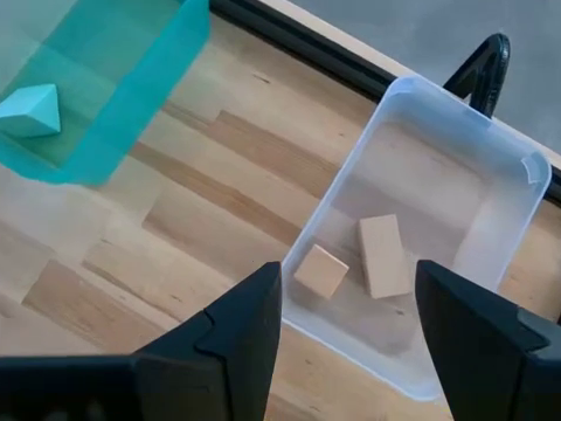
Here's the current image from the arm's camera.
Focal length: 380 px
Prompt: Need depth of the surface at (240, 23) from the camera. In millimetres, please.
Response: 331 millimetres from the camera.

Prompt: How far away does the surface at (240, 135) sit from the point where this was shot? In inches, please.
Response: 13 inches or so.

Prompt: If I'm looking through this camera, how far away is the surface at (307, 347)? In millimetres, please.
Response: That's 298 millimetres.

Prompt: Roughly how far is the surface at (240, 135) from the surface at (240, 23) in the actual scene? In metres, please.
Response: approx 0.10 metres

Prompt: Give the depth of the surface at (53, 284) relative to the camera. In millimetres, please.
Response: Around 305 millimetres.

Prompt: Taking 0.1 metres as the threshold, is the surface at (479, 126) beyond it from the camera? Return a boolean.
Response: True

